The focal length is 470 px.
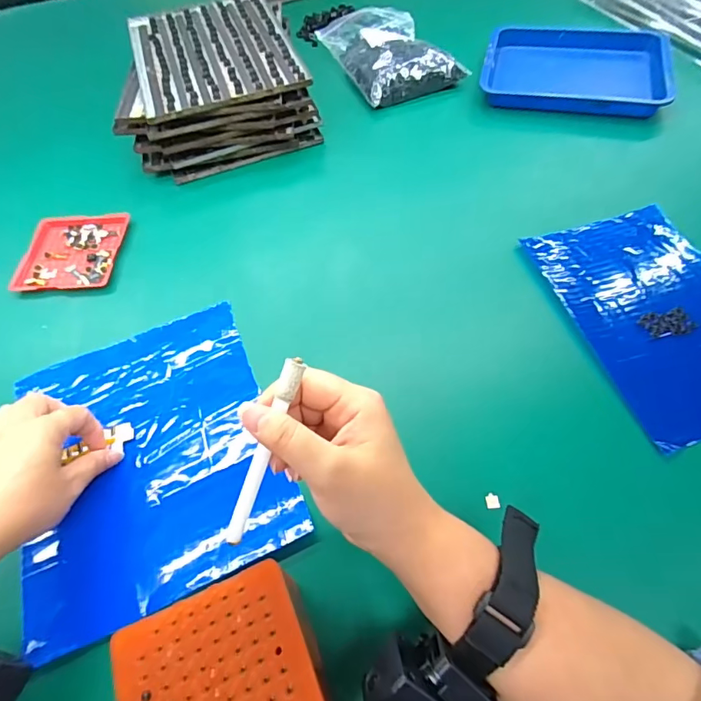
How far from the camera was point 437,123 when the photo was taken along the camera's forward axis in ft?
1.89

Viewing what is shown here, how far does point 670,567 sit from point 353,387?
0.870 ft

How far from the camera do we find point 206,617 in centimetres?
24.0

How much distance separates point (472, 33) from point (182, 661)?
805mm

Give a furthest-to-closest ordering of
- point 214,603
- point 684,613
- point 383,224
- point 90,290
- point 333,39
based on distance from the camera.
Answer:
point 333,39 > point 383,224 > point 90,290 > point 684,613 > point 214,603

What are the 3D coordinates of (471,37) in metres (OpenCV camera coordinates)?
(0.174, -0.451, 0.676)

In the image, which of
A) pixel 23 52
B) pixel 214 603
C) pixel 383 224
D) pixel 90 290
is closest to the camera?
pixel 214 603

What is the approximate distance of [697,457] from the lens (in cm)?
32.9

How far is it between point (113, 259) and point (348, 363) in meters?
0.27

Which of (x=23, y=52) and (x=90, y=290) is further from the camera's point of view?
(x=23, y=52)

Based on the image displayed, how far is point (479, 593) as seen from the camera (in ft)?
0.76

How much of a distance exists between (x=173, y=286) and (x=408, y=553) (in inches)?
13.36

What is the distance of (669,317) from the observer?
0.40 metres

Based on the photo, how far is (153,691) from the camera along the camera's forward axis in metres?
0.22

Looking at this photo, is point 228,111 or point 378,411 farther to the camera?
point 228,111

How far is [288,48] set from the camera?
547mm

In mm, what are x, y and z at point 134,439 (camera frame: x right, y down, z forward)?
(-172, 71, 373)

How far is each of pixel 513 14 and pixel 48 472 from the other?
0.82 m

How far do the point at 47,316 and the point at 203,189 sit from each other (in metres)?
0.21

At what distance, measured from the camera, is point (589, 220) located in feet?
1.50

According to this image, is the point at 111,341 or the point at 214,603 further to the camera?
the point at 111,341

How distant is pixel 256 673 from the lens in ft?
0.74

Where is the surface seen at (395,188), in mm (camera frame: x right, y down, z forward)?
(52, -187, 543)
